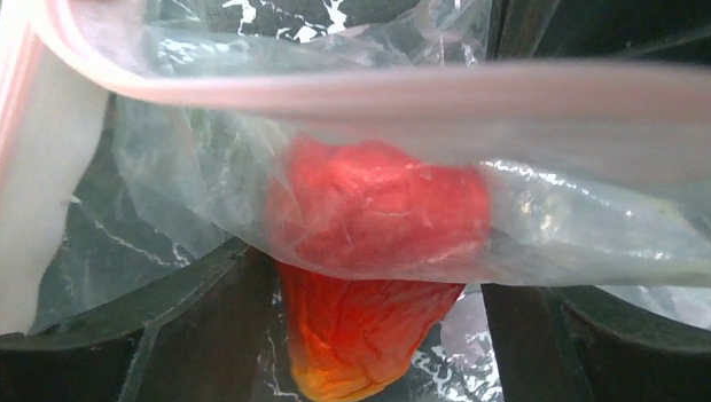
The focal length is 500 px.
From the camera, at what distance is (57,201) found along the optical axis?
0.479ft

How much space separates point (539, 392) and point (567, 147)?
6.0 centimetres

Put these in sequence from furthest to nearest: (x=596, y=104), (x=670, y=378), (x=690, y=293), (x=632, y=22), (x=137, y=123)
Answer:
1. (x=690, y=293)
2. (x=137, y=123)
3. (x=596, y=104)
4. (x=632, y=22)
5. (x=670, y=378)

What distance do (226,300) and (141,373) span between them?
0.121ft

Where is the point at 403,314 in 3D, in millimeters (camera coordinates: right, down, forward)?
(13, 29, 129)

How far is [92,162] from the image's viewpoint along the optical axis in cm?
15.0

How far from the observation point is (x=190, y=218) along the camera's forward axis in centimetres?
15.5

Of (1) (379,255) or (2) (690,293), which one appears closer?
(1) (379,255)

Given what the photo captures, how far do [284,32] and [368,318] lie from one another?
9.3 cm

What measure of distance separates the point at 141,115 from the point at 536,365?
0.419 ft

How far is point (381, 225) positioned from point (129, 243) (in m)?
0.085

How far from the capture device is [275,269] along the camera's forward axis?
15.3 cm

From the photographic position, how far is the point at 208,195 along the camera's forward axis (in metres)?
0.152

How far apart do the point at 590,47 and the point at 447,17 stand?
0.086m

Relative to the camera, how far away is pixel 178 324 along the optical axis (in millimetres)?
84

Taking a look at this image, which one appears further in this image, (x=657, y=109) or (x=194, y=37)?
(x=194, y=37)

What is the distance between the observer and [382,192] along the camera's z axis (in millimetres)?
113

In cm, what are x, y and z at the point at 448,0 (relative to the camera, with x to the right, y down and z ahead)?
(3.2, -6.9, 16.6)

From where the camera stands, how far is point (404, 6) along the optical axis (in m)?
0.164

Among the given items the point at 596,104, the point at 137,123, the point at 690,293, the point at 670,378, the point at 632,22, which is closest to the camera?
the point at 670,378

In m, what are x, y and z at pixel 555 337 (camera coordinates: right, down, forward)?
(0.035, 0.024, 0.085)

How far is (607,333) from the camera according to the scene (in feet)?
0.227

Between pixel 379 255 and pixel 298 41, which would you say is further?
pixel 298 41
